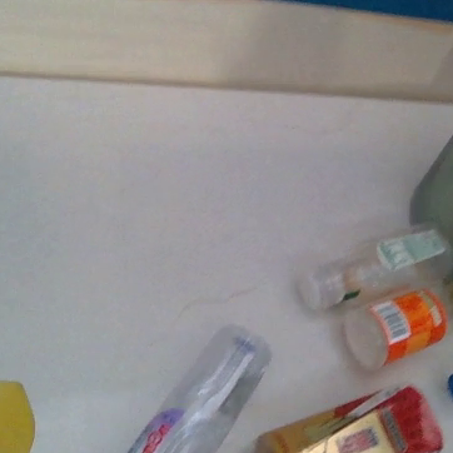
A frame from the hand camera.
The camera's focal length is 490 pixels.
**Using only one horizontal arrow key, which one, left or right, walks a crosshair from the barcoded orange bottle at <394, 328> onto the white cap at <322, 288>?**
Left.

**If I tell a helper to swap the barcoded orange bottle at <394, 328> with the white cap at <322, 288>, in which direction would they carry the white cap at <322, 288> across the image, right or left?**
Right.

